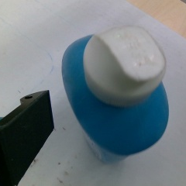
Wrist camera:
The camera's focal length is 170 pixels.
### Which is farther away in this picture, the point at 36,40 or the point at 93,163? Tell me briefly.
I'd go with the point at 36,40.

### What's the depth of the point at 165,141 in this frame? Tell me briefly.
23.3 centimeters, roughly.

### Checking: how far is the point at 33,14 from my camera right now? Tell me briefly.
Roughly 32.5 centimeters from the viewpoint.

